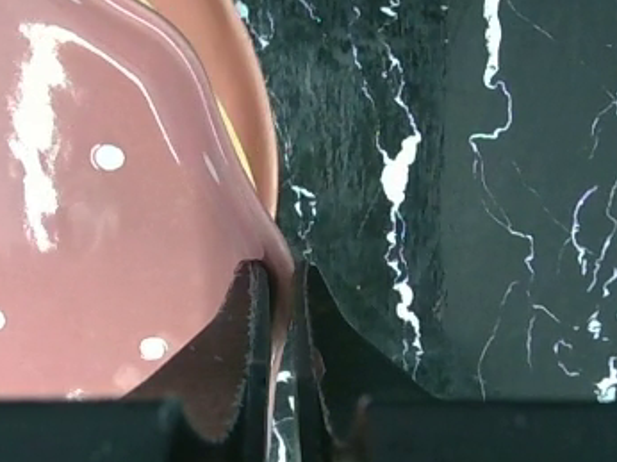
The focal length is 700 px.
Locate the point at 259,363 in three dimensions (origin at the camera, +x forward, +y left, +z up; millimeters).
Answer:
(93, 7, -17)

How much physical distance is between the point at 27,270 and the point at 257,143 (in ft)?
0.215

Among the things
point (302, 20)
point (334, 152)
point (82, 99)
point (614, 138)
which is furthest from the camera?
point (614, 138)

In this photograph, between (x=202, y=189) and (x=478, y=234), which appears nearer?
(x=202, y=189)

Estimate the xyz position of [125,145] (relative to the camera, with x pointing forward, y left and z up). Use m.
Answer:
(0.150, 0.040, 0.019)

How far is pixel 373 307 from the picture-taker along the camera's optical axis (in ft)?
0.949

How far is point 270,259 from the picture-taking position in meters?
0.147

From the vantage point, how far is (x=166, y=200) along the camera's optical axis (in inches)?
6.09

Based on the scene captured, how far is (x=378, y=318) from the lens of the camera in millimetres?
292

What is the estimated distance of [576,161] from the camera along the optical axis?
282 mm

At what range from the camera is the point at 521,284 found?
30.0 cm

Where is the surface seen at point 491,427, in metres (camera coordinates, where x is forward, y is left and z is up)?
(0.034, -0.009, -0.009)

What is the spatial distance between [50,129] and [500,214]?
191 mm

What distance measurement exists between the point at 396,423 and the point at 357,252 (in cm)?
24.4

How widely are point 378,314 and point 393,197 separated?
5.2 cm

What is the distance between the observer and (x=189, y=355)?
0.095m

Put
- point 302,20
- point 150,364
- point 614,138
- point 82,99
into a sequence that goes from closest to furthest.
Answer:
point 82,99 → point 150,364 → point 302,20 → point 614,138

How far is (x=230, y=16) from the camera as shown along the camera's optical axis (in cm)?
17.4

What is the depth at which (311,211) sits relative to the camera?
0.266 m

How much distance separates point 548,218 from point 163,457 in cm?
27.7

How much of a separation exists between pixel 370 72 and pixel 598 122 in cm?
9.8

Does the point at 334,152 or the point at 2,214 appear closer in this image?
the point at 2,214

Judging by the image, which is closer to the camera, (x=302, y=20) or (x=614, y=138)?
(x=302, y=20)
